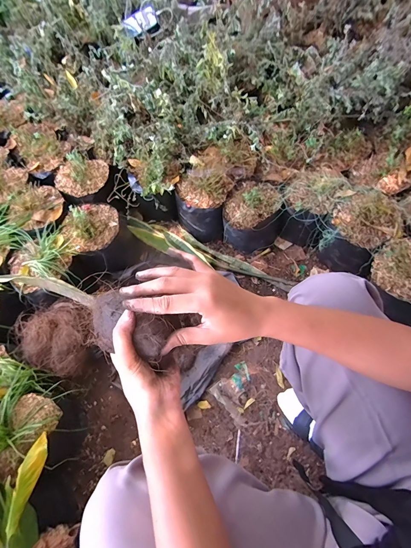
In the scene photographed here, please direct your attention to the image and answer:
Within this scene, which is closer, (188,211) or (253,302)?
(253,302)

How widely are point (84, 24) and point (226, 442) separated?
4.374ft

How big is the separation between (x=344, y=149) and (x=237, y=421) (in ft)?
2.387

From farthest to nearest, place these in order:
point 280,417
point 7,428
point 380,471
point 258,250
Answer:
point 258,250
point 280,417
point 7,428
point 380,471

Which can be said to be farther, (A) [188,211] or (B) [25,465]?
(A) [188,211]

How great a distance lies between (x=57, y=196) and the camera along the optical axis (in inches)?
30.20

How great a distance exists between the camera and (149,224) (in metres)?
0.873

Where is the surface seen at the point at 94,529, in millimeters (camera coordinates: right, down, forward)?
(-114, 263, 295)

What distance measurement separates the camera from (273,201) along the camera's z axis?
733 millimetres

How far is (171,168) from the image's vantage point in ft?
2.587

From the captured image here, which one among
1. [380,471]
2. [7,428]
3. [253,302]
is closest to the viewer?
[253,302]

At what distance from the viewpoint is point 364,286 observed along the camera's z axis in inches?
14.63

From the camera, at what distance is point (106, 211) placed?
744mm

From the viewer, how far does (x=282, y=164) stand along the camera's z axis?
2.486 feet

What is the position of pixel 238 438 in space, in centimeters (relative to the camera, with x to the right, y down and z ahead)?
(7.6, 37.4, 65.0)

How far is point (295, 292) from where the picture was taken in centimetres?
39.2

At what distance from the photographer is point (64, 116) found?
82.0 cm

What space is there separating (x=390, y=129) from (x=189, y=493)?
2.904 ft

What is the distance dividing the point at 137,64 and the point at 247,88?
0.326 meters

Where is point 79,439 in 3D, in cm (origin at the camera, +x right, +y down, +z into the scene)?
(-29.9, 39.5, 68.0)

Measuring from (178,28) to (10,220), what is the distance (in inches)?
28.02

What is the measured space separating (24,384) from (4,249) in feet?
1.086

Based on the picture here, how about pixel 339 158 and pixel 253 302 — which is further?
pixel 339 158
